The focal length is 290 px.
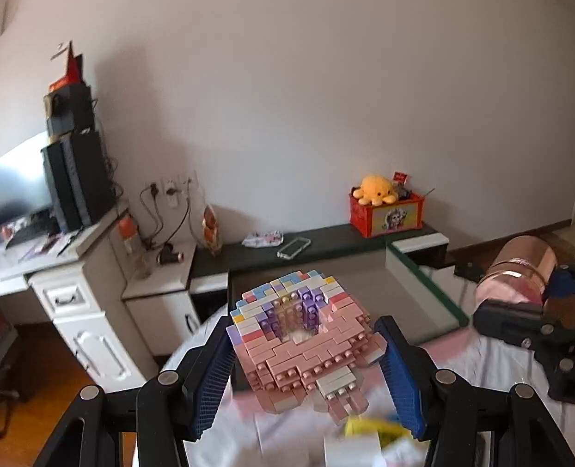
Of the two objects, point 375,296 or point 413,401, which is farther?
point 375,296

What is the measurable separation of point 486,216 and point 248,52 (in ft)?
5.845

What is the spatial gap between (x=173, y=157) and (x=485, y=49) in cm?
191.7

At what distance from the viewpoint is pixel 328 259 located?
0.462 m

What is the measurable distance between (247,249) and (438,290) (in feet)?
3.375

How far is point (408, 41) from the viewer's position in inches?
44.65

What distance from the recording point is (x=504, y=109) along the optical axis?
134.5cm

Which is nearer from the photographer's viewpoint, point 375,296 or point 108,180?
point 375,296

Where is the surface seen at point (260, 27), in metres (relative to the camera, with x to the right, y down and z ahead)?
(-0.132, -0.924, 1.025)

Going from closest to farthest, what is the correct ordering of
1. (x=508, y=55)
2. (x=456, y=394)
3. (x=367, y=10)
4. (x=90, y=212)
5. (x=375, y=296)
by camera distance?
(x=456, y=394) → (x=375, y=296) → (x=90, y=212) → (x=367, y=10) → (x=508, y=55)

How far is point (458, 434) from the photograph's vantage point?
45mm

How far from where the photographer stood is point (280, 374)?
8.3 centimetres

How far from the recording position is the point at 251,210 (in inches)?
52.65

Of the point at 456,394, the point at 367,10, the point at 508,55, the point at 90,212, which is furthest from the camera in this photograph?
the point at 508,55

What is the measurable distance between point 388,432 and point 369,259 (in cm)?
30.7

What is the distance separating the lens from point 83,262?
0.766 metres

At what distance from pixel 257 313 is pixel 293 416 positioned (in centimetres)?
22.3

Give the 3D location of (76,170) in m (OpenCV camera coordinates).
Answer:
(-0.776, -0.241, 0.816)

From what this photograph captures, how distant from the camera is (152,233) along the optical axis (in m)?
1.272

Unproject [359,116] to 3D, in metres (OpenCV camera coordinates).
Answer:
(0.338, -0.564, 1.254)

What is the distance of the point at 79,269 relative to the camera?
0.742 meters

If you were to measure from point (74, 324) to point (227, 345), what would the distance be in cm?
110.7

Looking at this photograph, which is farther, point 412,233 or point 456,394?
point 412,233
